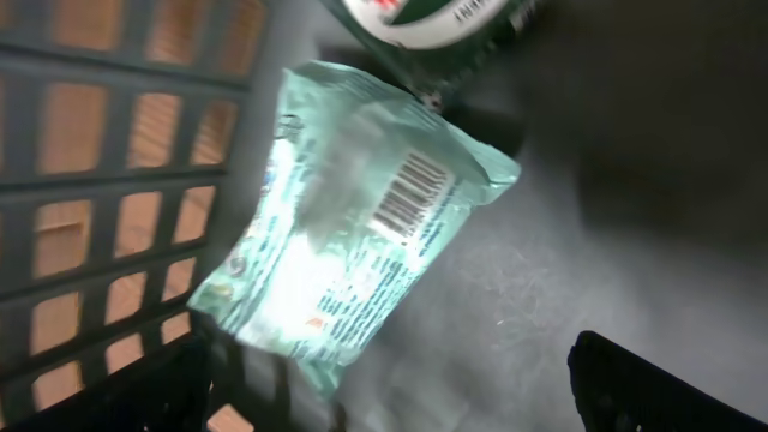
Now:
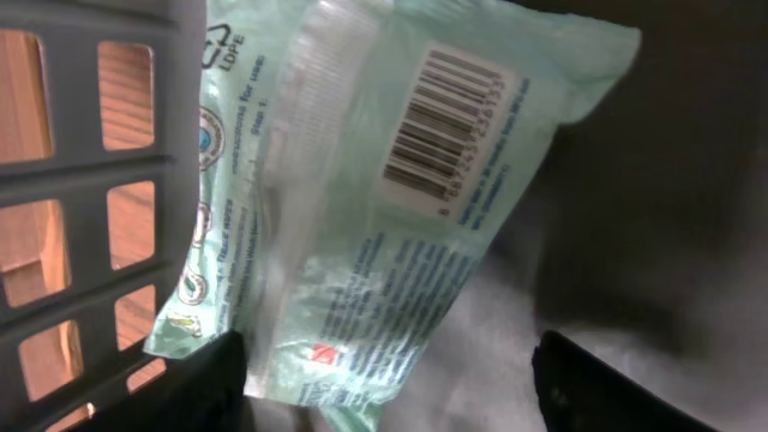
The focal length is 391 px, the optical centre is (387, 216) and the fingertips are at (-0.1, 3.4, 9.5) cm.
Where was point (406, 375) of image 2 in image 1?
[366, 342]
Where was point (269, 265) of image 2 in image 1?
[290, 259]
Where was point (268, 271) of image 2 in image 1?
[289, 263]
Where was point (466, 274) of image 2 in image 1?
[412, 282]
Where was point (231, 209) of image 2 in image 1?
[275, 221]
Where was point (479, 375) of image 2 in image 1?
[415, 357]
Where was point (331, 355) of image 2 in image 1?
[319, 323]
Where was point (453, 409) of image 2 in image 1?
[394, 381]
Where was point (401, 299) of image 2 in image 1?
[371, 292]
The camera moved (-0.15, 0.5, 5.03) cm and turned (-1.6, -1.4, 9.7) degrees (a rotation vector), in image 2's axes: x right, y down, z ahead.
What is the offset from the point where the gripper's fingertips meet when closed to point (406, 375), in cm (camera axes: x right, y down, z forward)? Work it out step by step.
Same point in image 1: (366, 342)
Lens distortion: small
Corrected for the turn = (366, 342) rotated by (1.6, 1.4, -9.7) degrees = (396, 331)
Disparity in y = 331 − 375 = -44 px
Pixels from centre = 331 − 216 = 115 px
Depth = (focal length × move down − pixels from centre × move ahead) / disparity = (391 × 0.5 − 115 × 5.03) / (-44) = (195.5 − 578.45) / (-44) = -382.95 / (-44) = 8.7 cm
Right of the camera = (x − centre x) × depth / focal length = (406 − 387) × 8.7 / 391 = 0.4 cm
Down from the camera = (y − centre y) × depth / focal length = (375 − 216) × 8.7 / 391 = 3.5 cm
From the fingertips = (right, down, depth) − fingertips = (0.4, 3.5, 8.7) − (-0.1, 3.4, 9.5) = (0.5, 0.1, -0.8) cm
Would closing now pinch that exact spot? yes
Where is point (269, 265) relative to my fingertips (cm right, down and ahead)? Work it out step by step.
Same point in image 1: (290, 259)
Lens distortion: small
Corrected for the turn = (290, 259) rotated by (1.6, 1.4, -9.7) degrees = (308, 263)
Disparity in x = 308 − 269 = 39 px
Pixels from centre = 308 − 387 = -79 px
Depth = (focal length × move right − pixels from centre × move ahead) / disparity = (391 × (-0.15) − (-79) × 5.03) / 39 = (-58.65 − (-397.37)) / 39 = 338.72 / 39 = 8.7 cm
Right of the camera = (x − centre x) × depth / focal length = (269 − 387) × 8.7 / 391 = -2.6 cm
Down from the camera = (y − centre y) × depth / focal length = (265 − 216) × 8.7 / 391 = 1.1 cm
From the fingertips = (right, down, depth) − fingertips = (-2.6, 1.1, 8.7) − (-0.1, 3.4, 9.5) = (-2.5, -2.3, -0.8) cm
Would closing now pinch that exact spot? no
